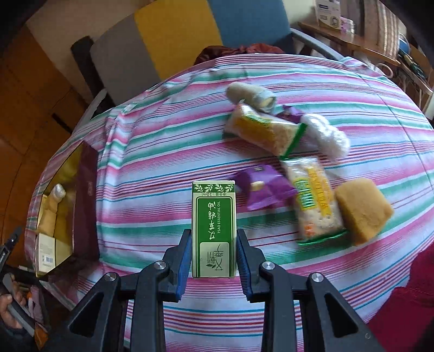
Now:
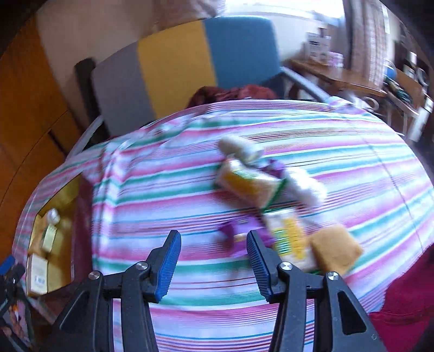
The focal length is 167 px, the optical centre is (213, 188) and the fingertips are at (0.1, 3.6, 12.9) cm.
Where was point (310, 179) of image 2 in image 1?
[332, 127]
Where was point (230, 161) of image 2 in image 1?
[242, 106]
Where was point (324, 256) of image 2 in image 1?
[352, 214]
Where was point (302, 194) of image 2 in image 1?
[323, 143]
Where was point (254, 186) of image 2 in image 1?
[269, 131]
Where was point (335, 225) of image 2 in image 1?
[362, 179]
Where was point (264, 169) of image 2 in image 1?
[280, 115]
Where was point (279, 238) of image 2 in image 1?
[301, 189]
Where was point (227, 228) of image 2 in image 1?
[241, 179]
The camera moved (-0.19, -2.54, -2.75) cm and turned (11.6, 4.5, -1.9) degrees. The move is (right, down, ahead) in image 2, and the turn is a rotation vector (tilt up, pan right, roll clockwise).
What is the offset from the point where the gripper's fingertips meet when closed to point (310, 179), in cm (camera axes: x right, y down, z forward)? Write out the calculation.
In image 1: (332, 127)
Lens distortion: too large to triangulate
Depth: about 21.5 cm
Right of the camera: about 14.3 cm
Down from the camera: about -1.3 cm
From the fingertips = (right, down, depth) - fingertips = (14.3, -1.3, 21.5) - (0.1, 3.6, 12.9) = (14.2, -4.9, 8.6) cm
If I closed now, would that point be between the fingertips? no
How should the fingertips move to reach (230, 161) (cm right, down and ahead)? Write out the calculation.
In image 1: (242, 106)
Lens distortion: too large to triangulate
Depth: about 26.1 cm
Right of the camera: about 2.8 cm
Down from the camera: about -4.3 cm
From the fingertips = (right, down, depth) - fingertips = (2.8, -4.3, 26.1) - (0.1, 3.6, 12.9) = (2.7, -7.9, 13.2) cm
If I closed now, would that point be between the fingertips? no
